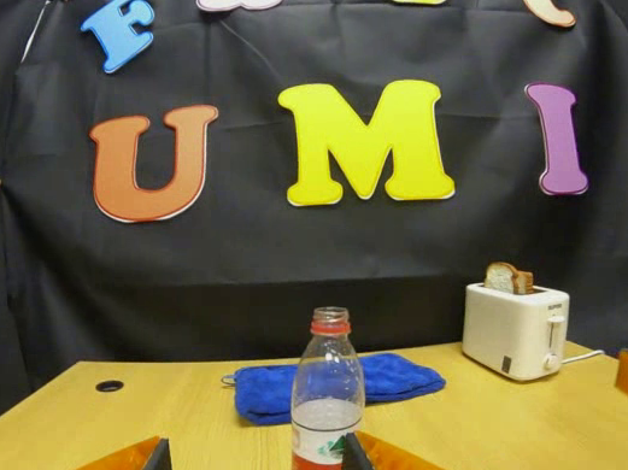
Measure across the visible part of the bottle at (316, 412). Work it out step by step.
Real span ≈ 5.3 cm
Edges: (290, 412), (362, 413)
Apparent span = √((362 − 290)² + (413 − 412)²) = 72 px
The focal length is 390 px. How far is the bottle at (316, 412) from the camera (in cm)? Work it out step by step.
Distance from the camera = focal length × real span ÷ apparent span = 390 × 5.3 ÷ 72 = 28.7 cm
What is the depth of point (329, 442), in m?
0.27
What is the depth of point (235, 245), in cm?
71.5
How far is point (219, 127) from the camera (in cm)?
71.2
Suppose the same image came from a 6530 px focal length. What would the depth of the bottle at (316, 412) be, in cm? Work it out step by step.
Distance from the camera = focal length × real span ÷ apparent span = 6530 × 5.3 ÷ 72 = 480.7 cm
